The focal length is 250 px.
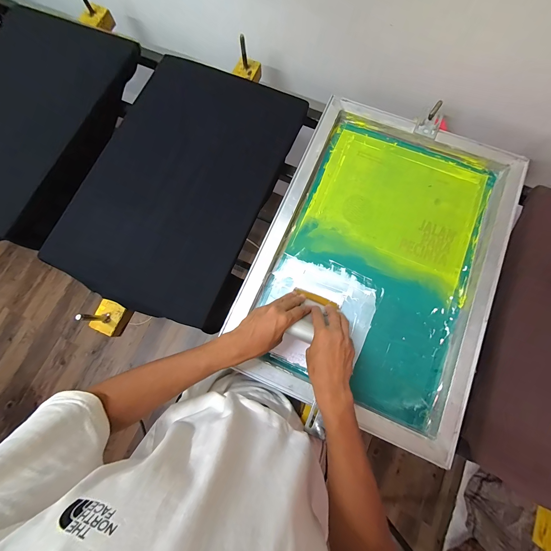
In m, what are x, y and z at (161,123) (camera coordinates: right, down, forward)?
(-0.286, -0.382, 0.633)

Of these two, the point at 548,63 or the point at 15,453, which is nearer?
the point at 15,453

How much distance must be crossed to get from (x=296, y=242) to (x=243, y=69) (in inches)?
20.55

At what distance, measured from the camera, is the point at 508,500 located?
0.912 meters

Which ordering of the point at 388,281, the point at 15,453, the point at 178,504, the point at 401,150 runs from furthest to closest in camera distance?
1. the point at 401,150
2. the point at 388,281
3. the point at 15,453
4. the point at 178,504

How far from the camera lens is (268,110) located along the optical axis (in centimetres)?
62.2

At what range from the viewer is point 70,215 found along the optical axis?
1.863 ft

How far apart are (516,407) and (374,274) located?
1.084 ft

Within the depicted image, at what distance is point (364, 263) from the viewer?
0.545 meters

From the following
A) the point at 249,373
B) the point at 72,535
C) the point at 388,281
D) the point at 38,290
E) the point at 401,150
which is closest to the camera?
the point at 72,535

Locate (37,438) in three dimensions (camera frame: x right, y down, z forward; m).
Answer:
(-0.232, 0.159, 0.245)

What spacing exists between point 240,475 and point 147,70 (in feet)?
3.398

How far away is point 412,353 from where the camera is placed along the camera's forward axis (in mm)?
501

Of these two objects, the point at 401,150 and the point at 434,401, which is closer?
the point at 434,401

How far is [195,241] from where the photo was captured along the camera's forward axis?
623mm

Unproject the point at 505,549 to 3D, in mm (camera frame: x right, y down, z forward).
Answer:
(788, 937, 861)

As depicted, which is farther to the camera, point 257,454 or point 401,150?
point 401,150

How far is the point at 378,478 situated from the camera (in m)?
1.211

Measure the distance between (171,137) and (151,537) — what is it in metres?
0.719

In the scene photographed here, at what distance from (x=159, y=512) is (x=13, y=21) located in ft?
4.462

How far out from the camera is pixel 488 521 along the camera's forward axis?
93.8 cm

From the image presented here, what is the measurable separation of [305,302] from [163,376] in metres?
0.264

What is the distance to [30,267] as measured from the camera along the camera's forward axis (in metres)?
1.446
